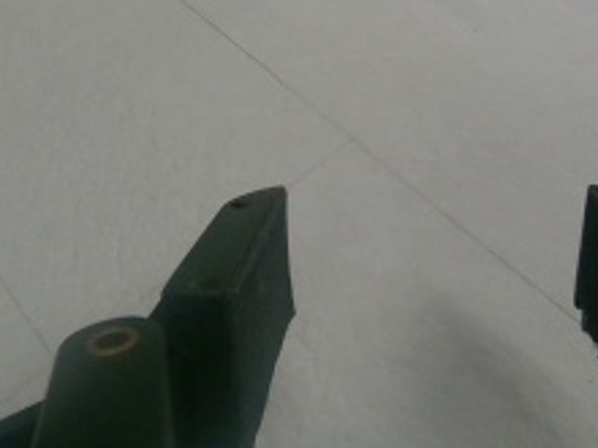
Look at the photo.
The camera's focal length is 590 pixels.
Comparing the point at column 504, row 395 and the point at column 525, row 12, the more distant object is the point at column 525, row 12.
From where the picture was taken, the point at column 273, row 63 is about 19 centimetres away.
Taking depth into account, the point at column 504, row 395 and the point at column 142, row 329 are 9 centimetres apart.
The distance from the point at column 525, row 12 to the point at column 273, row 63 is 9 centimetres.
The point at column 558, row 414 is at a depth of 13 centimetres.
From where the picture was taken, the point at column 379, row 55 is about 19 centimetres away.
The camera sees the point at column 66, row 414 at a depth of 6 centimetres.
